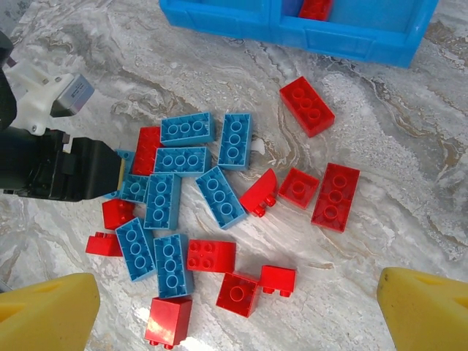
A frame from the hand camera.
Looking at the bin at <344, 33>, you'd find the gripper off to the left in this shot.
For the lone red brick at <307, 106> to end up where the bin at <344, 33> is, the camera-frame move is 32 millimeters to the right, 69 millimeters up and 25 millimeters back.
